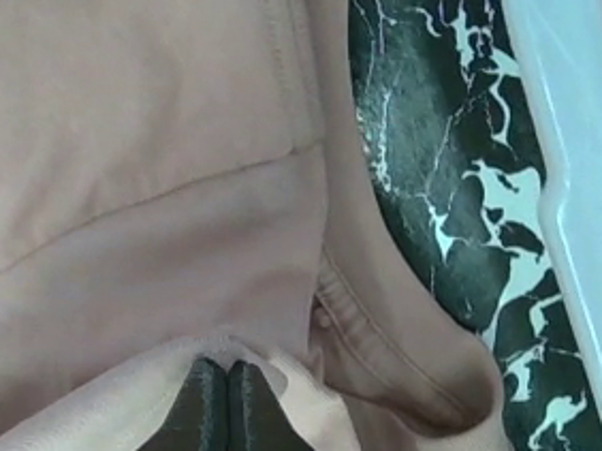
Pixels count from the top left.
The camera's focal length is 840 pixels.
Is the basket at (592, 180) more remote from the camera than the surface at (218, 302)?
No
So how far is the surface at (536, 321) from the basket at (592, 180)?
131 mm
Checking: how far is the surface at (180, 266) from my camera right now?
228 mm
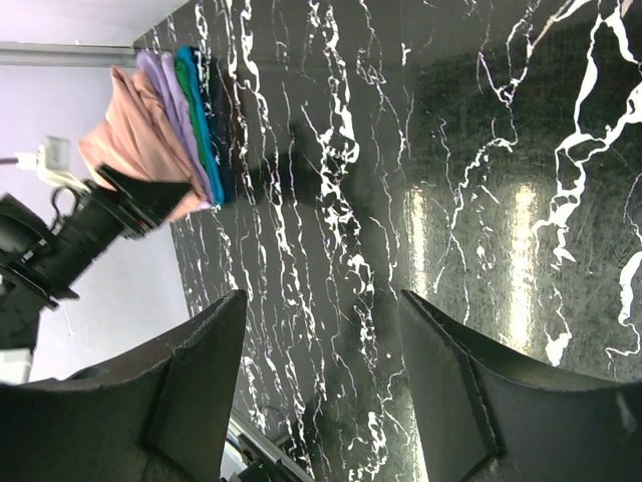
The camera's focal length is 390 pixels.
Is the lavender t-shirt at (166, 92) more remote from the camera than the surface at (591, 344)?
Yes
So how far is the teal t-shirt at (202, 131) from the surface at (120, 203)?
152 mm
Checking: how far is the teal t-shirt at (202, 131) from my camera right now?
553 mm
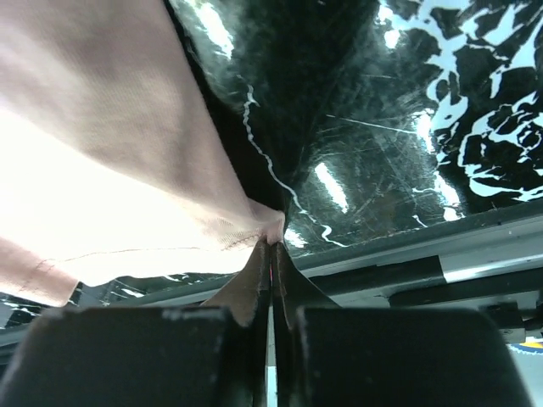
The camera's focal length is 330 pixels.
Is the surface at (435, 20) more remote from the camera than the shirt at (110, 170)?
No
So how far is the shirt at (110, 170) from the surface at (400, 158)?
90 mm
Checking: how far is the surface at (400, 158) from my camera right now?
109 mm
